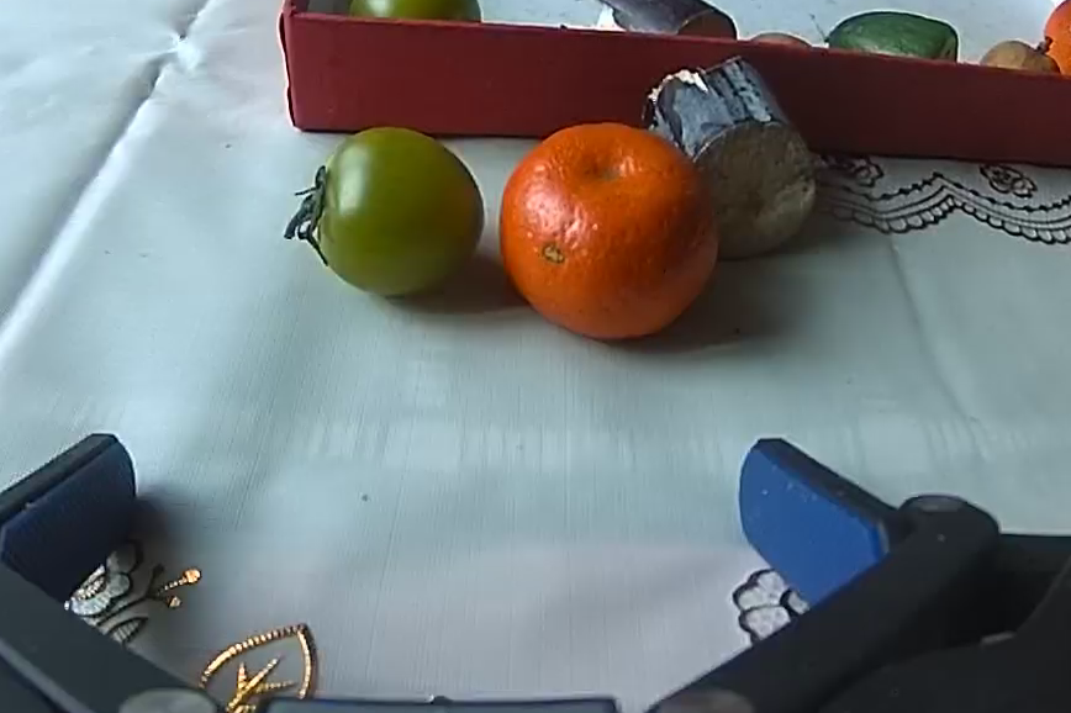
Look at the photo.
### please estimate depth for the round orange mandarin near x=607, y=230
Approximately 17.0 centimeters.

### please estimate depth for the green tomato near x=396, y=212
Approximately 18.0 centimeters.

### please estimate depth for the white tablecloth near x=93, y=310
Approximately 18.9 centimeters.

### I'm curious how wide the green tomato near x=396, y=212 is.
I'd estimate 3.4 centimeters.

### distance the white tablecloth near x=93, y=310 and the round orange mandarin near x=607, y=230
Looks like 10.9 centimeters.

